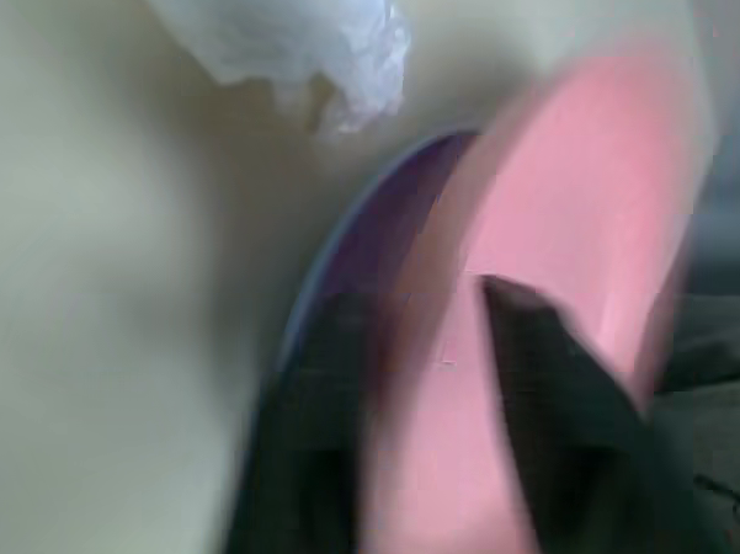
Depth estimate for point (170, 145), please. About 4.8 inches
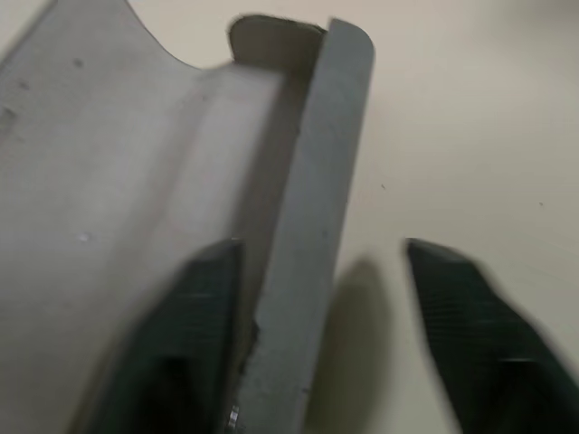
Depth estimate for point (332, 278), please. About 3.4 inches
